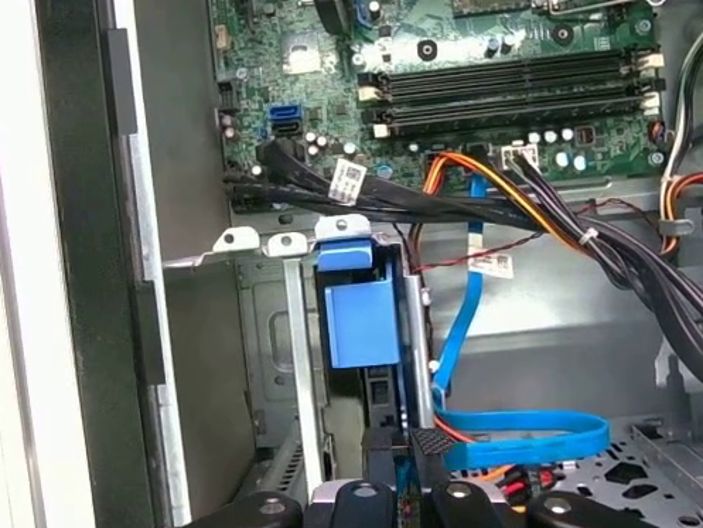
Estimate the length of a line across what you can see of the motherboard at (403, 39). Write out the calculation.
True span ≈ 24.5 cm
Edges: (214, 39), (655, 39)
Span in the image = 655 − 214 = 441 px
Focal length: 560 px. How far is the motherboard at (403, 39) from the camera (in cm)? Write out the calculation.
Distance from the camera = focal length × true span ÷ span in the image = 560 × 24.5 ÷ 441 = 31.1 cm
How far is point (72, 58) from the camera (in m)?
0.163
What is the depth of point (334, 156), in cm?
31.5
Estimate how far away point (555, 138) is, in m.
0.299
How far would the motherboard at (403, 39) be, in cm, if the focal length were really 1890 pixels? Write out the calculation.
Distance from the camera = focal length × true span ÷ span in the image = 1890 × 24.5 ÷ 441 = 105.0 cm
